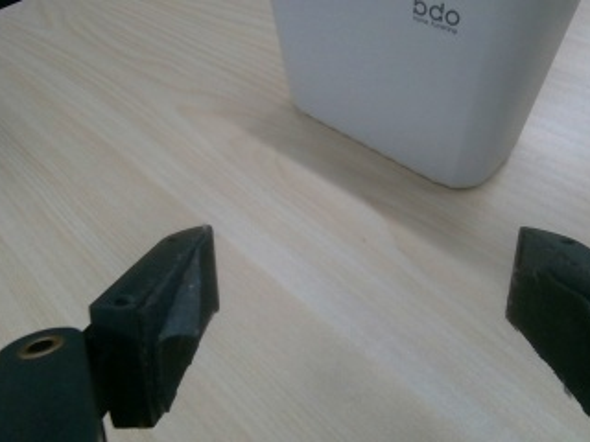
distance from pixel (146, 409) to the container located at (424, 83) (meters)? 0.165 meters.
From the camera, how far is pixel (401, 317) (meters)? 0.180 meters.
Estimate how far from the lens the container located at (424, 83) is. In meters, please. 0.177 meters.
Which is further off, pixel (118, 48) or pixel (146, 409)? Pixel (118, 48).
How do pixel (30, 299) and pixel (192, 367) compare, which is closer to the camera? Pixel (192, 367).
